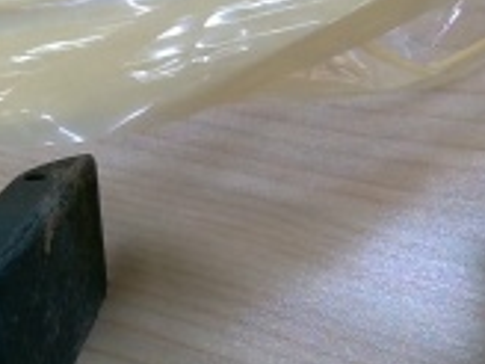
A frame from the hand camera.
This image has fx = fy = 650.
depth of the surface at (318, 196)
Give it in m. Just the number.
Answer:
0.112
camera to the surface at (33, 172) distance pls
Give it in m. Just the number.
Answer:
0.086
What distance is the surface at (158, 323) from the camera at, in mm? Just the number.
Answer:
102
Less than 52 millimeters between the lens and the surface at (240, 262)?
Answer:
No.
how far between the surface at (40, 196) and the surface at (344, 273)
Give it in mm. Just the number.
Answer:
51
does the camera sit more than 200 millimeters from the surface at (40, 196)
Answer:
No.
